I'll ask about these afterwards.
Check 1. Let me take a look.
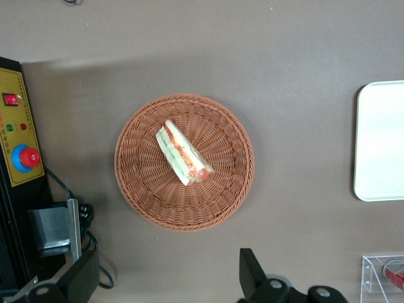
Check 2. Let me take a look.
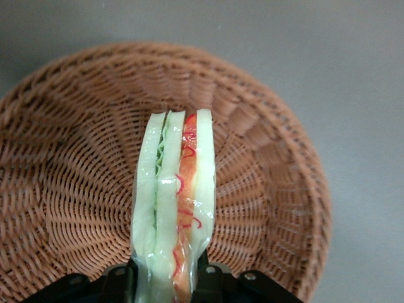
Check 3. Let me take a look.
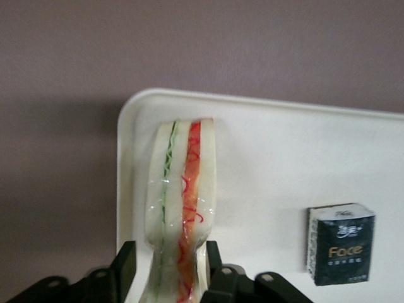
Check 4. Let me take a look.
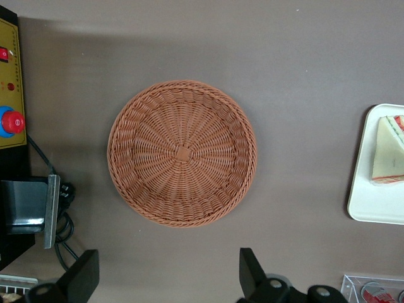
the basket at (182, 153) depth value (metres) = 0.517
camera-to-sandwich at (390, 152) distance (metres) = 0.500
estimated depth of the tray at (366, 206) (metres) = 0.558
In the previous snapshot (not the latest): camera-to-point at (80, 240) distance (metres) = 0.241
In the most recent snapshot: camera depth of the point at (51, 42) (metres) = 0.493
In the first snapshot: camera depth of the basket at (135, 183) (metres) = 0.549
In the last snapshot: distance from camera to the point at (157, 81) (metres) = 0.508
